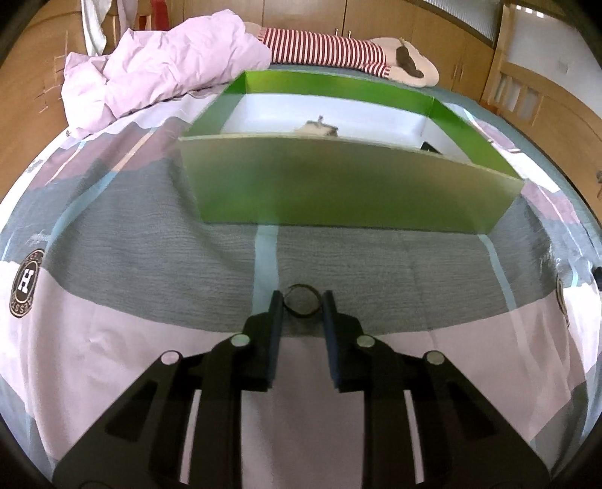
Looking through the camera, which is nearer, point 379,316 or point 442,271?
point 379,316

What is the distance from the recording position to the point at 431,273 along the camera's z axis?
14.7 cm

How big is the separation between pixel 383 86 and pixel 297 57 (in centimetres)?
64.7

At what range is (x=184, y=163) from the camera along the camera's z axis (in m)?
0.119

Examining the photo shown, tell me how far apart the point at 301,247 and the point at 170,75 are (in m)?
0.464

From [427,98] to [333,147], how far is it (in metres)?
0.260

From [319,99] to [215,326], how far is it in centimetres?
28.4

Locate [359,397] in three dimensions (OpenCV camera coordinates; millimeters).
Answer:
(30, 81, 95)

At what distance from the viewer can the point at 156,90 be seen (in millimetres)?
324

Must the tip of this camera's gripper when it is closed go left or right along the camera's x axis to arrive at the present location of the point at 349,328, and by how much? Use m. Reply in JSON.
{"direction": "right", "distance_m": 0.020}

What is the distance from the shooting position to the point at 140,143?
24.1 cm

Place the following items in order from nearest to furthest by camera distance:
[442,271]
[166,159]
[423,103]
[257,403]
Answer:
1. [257,403]
2. [442,271]
3. [166,159]
4. [423,103]

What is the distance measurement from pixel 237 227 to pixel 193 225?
0.035 meters

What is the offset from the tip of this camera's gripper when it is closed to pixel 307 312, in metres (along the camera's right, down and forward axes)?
(0.003, 0.006, -0.006)

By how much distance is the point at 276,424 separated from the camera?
0.084 metres

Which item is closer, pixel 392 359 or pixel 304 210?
pixel 392 359

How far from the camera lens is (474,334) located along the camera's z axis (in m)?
0.115

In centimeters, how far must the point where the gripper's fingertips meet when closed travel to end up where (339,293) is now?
2.4

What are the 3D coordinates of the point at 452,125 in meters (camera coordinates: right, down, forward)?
(0.194, -0.146, 0.224)

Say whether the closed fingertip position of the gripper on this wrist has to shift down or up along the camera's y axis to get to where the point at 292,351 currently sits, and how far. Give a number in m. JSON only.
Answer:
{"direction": "down", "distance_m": 0.023}

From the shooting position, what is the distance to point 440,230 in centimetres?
17.3

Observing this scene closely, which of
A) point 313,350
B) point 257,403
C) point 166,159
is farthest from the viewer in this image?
point 166,159

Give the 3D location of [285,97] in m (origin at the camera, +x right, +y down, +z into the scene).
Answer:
(-0.021, -0.184, 0.260)

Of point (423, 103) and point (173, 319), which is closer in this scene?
point (173, 319)

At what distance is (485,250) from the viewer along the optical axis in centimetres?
16.6

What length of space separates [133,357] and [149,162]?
205mm

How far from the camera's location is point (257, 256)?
5.80 inches
